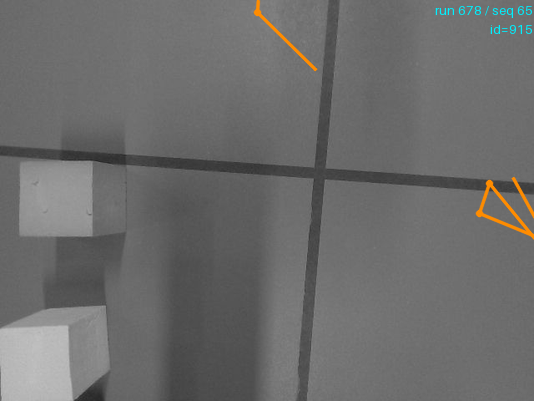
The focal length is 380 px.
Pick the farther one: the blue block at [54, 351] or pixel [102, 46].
pixel [102, 46]
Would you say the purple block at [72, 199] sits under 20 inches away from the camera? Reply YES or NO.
YES
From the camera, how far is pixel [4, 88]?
14.6 inches
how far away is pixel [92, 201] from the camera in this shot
12.0 inches
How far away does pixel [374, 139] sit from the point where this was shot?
13.7 inches
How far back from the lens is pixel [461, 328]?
13.5 inches
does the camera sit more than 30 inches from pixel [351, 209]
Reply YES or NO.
NO
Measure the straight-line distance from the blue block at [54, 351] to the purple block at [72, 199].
4.7 inches
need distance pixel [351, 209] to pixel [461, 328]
5.7 inches
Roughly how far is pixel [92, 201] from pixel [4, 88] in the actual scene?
6.7 inches
